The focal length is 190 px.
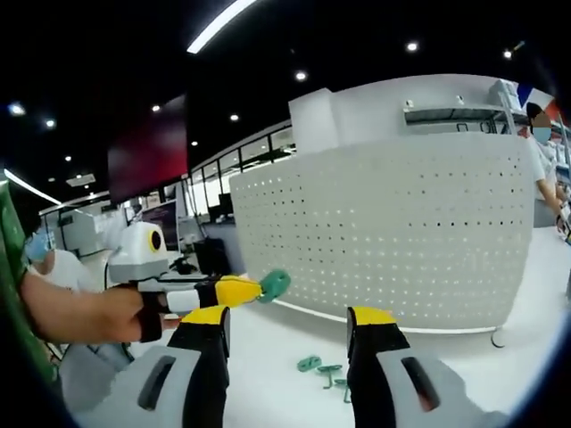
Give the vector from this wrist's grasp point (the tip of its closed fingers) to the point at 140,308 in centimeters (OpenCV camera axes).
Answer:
(-16.9, 3.8, 1.0)

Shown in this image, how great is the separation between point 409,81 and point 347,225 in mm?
2938

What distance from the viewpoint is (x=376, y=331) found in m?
0.07

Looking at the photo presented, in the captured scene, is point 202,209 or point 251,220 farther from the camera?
point 202,209

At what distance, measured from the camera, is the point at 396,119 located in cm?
203.0

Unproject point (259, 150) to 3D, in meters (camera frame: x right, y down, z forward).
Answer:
(-0.681, -1.642, 4.142)

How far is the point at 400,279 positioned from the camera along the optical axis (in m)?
0.29

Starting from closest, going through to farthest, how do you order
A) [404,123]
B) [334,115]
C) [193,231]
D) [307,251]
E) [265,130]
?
[307,251]
[404,123]
[334,115]
[265,130]
[193,231]

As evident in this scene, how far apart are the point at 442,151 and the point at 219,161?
217.47 inches

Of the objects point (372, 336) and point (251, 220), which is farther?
point (251, 220)

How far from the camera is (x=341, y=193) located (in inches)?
12.86

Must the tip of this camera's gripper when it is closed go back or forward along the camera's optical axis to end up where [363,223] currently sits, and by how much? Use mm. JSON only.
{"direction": "forward", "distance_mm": 185}

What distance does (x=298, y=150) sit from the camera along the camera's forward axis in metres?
2.76

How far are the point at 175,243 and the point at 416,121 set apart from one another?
2.74m

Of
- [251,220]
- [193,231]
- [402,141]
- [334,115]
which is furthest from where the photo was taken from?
[193,231]

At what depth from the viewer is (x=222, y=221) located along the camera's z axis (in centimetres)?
264.3

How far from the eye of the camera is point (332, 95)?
2401 millimetres

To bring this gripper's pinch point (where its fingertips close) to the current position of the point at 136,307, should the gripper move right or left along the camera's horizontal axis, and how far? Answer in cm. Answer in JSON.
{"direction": "left", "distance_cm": 17.1}

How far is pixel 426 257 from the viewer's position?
0.25m

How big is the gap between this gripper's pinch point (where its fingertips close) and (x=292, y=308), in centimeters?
38.8

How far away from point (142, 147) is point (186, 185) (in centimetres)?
587.0

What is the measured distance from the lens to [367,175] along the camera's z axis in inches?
11.40

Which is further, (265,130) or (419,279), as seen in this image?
(265,130)

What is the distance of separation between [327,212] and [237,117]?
3872 millimetres

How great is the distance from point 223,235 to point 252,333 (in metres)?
2.24

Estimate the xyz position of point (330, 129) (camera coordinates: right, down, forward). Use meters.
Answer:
(0.593, -1.286, 2.398)

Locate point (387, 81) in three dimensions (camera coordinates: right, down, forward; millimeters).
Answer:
(1459, -2052, 1919)
